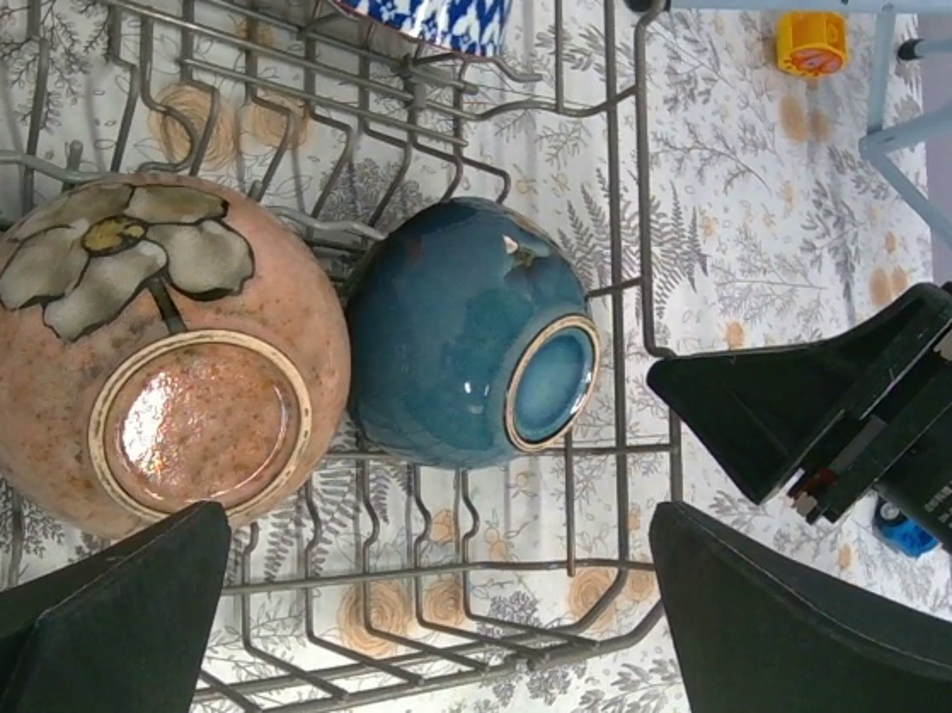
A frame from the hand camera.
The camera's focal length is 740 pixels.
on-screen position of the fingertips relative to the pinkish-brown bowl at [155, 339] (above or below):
below
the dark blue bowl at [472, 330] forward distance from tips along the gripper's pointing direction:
4.8in
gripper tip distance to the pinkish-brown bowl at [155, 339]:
4.1in
